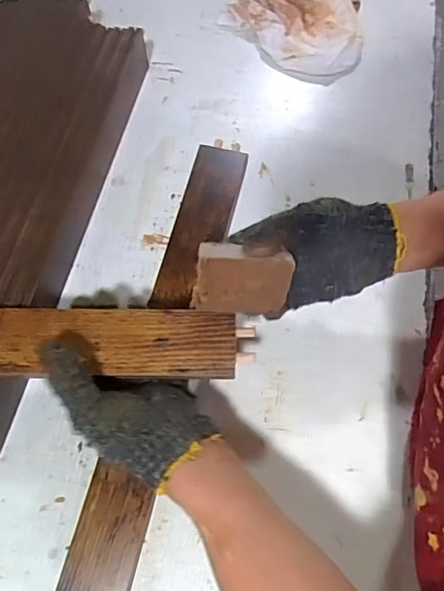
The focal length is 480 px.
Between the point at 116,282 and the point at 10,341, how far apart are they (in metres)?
0.122

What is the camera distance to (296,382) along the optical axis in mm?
438

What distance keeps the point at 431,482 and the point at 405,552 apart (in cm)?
14.8

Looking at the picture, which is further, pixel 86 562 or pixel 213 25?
pixel 213 25

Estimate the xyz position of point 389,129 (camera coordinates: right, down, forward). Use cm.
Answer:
(19.3, -19.1, 53.3)

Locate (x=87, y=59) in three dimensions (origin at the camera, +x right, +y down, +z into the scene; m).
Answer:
(-0.145, -0.257, 0.515)

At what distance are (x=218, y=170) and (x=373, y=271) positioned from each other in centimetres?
21.2

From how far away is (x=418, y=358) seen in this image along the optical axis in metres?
0.440

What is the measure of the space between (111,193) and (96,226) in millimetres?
43

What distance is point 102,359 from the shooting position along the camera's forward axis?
378 mm

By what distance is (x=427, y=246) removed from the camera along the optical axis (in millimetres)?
370

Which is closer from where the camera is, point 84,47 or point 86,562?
point 86,562

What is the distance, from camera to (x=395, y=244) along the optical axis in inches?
14.30

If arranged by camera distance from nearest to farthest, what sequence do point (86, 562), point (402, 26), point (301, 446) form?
point (86, 562), point (301, 446), point (402, 26)

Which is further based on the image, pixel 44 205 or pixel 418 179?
pixel 418 179

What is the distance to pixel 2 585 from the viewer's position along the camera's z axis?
39.2cm

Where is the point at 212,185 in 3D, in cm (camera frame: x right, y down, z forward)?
(-1.0, -11.6, 49.5)

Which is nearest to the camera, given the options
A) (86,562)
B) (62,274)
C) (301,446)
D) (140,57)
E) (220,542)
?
(220,542)

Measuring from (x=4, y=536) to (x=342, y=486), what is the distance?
28.1 cm

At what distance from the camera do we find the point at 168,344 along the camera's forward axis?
0.380 m

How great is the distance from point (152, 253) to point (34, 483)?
9.05 inches

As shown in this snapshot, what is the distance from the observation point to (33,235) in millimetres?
440

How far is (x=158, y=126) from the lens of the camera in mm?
541
